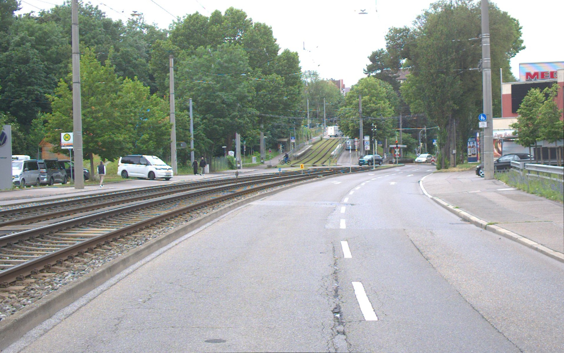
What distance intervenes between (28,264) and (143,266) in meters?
2.25

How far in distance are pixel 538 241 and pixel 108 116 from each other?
186ft

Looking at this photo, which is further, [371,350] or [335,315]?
[335,315]

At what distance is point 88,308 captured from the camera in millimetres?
10036

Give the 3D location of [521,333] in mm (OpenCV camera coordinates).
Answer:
(2155, 1420, 8984)

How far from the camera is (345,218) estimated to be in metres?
25.0

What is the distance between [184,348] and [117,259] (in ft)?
19.5

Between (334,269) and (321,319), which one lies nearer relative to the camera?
(321,319)

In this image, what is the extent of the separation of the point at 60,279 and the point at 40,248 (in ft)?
17.0

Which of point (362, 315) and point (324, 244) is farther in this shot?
point (324, 244)

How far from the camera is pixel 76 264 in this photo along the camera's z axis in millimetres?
14242

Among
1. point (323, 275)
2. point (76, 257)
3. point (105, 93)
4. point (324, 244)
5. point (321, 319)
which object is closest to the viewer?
point (321, 319)

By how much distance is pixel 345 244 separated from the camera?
1789 centimetres

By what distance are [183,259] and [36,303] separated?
4.88 metres

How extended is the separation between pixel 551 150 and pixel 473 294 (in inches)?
1882

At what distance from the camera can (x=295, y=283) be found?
1225 centimetres

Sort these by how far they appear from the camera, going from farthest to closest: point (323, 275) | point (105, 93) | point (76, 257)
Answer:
point (105, 93) > point (76, 257) > point (323, 275)

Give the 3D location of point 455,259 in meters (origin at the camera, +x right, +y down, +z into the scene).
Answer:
(2.66, 1.31, 15.31)

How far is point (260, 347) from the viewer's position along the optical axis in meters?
8.21

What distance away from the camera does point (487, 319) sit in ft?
32.2

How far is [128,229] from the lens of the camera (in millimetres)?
20981

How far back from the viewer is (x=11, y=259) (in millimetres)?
15372

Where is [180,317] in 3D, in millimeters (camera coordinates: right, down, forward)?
(-942, 1361, 9533)
